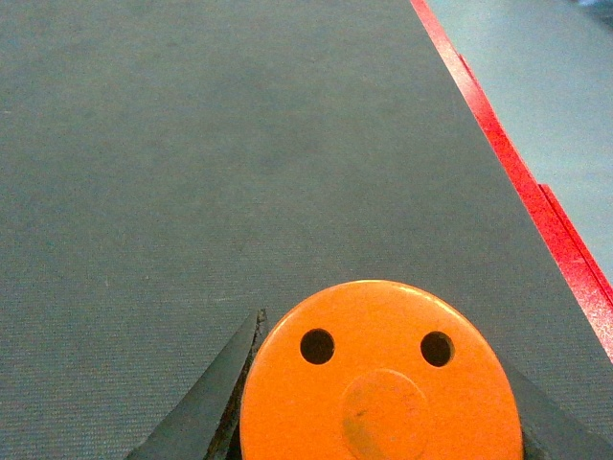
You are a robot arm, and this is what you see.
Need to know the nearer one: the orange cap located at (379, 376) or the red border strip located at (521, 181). the orange cap
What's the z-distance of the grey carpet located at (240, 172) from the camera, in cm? 36.3 centimeters
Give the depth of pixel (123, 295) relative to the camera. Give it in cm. 27.2 centimeters
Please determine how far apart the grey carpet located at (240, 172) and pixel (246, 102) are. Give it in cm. 12.6 centimeters
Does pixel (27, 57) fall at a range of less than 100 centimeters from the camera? yes
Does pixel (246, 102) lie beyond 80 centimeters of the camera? no
